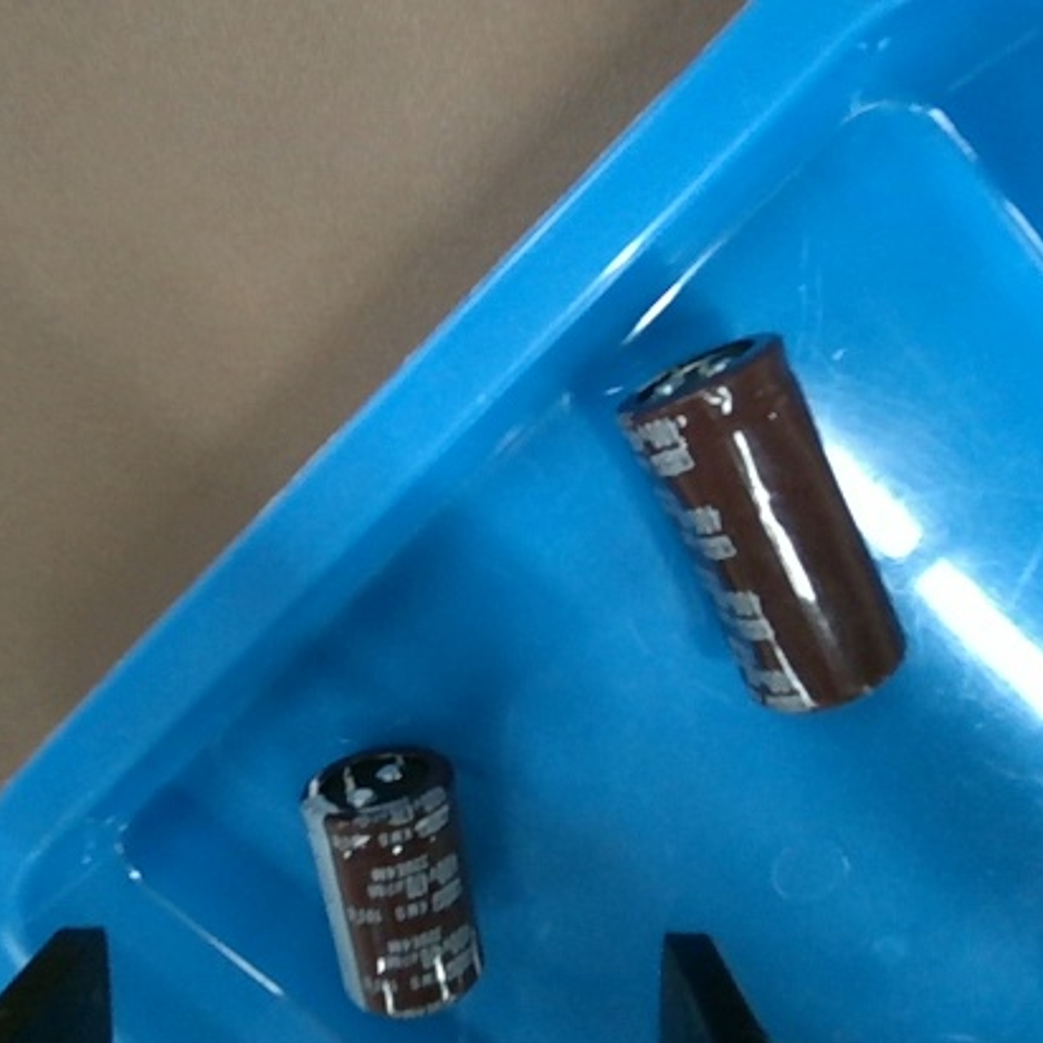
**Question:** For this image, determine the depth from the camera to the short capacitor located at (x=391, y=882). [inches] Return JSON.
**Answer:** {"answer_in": 7.2}

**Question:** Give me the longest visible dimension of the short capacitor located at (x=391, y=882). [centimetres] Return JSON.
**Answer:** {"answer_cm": 5.3}

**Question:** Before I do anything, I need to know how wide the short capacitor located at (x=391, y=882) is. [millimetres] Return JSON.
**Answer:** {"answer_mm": 27}

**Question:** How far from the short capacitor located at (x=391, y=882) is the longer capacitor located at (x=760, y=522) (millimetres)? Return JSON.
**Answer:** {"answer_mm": 93}

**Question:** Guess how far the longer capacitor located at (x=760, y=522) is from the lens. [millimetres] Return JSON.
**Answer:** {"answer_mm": 161}

